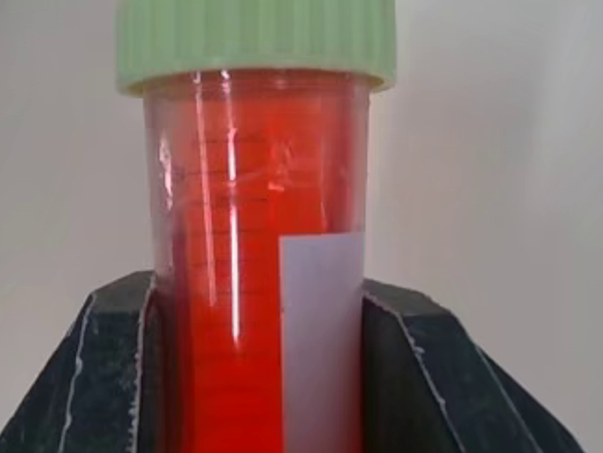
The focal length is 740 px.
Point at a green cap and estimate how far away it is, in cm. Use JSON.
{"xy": [242, 12], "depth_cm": 7.7}
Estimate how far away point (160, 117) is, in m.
0.085
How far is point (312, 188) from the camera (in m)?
0.080
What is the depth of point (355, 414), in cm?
8.4
